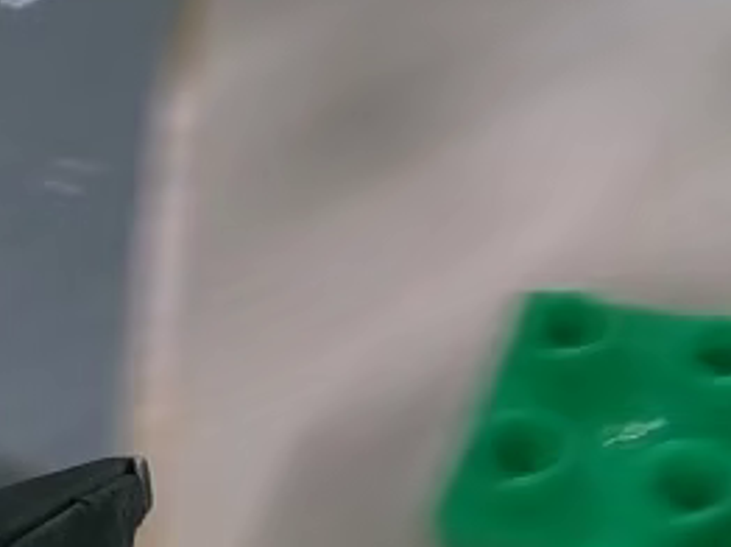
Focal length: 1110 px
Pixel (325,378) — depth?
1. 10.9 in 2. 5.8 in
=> 2
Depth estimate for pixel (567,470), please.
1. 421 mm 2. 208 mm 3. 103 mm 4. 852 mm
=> 3
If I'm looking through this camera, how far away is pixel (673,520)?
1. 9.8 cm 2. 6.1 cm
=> 1
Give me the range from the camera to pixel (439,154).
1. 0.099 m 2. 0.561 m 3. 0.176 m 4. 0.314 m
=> 3
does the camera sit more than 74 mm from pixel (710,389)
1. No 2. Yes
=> 2
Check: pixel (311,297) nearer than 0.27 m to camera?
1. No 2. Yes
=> 2
